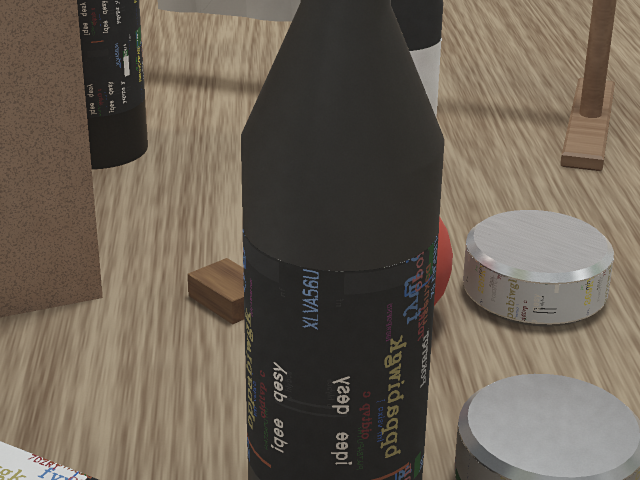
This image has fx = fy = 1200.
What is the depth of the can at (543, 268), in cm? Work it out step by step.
True span ≈ 8.3 cm
Endpoints: (464, 260), (610, 276)
Span in the image = sqrt((610 - 464)^2 + (276 - 260)^2) = 147 px
Depth = focal length * true span / span in the image = 1200 * 8.3 / 147 = 67.8 cm
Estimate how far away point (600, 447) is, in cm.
52.9
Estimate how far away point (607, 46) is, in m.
0.896
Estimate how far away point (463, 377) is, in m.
0.636
